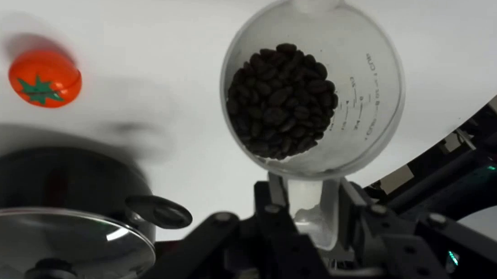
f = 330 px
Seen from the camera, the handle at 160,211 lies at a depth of 15.1 in.
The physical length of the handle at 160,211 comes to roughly 3.2 in.
